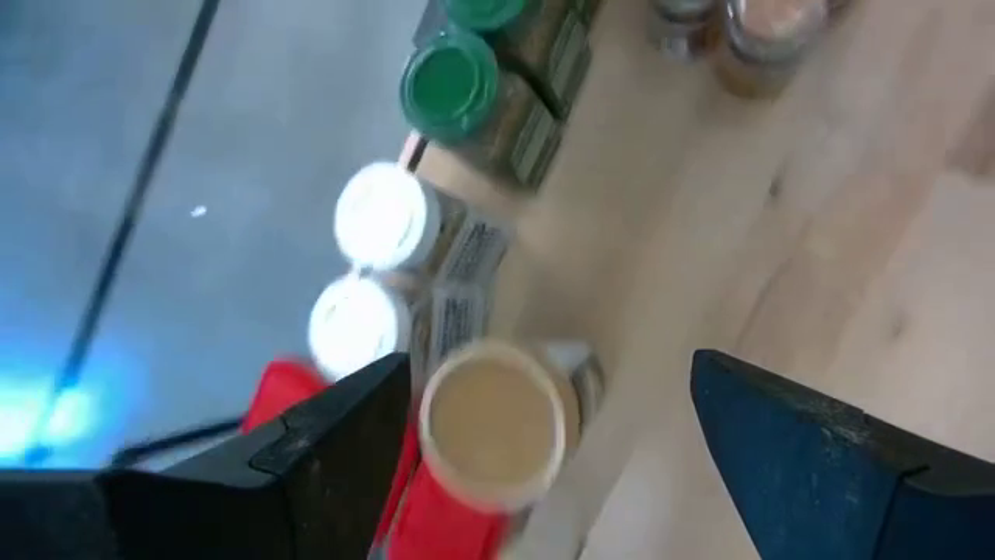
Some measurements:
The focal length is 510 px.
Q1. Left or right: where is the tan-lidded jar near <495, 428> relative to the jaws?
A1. left

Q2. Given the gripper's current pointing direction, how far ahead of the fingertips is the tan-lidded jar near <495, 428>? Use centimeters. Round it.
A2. approximately 6 cm

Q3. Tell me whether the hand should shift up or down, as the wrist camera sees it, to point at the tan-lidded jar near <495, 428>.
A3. down

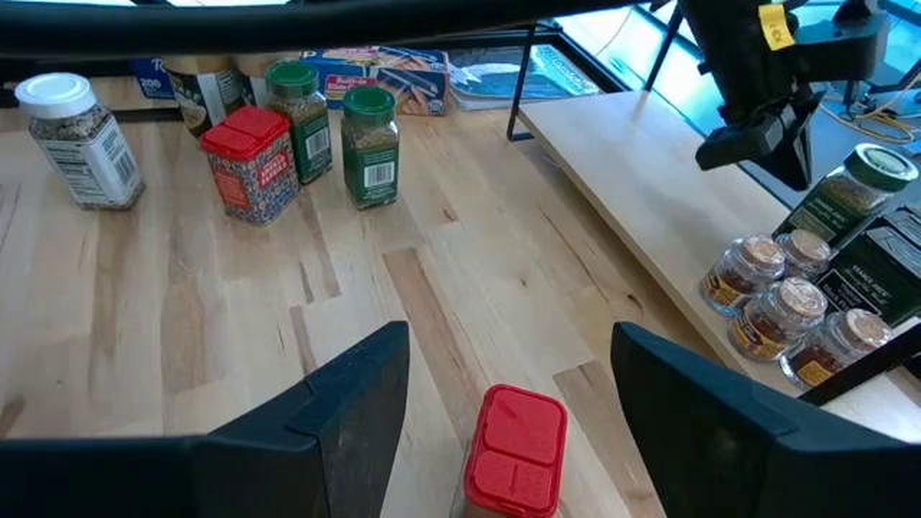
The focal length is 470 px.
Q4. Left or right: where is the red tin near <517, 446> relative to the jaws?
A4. right

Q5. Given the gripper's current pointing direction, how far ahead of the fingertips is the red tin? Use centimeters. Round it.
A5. approximately 10 cm

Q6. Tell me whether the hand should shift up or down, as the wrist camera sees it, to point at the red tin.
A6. down

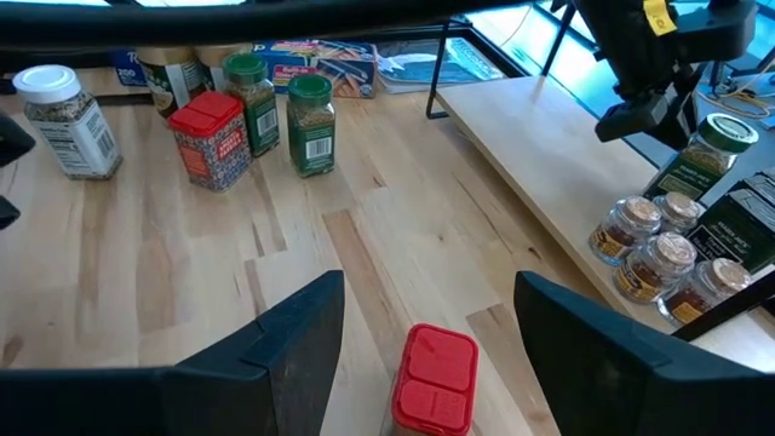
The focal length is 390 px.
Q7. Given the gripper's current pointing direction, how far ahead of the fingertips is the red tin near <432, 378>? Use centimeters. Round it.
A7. approximately 10 cm

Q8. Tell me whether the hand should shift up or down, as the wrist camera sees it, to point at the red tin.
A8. down

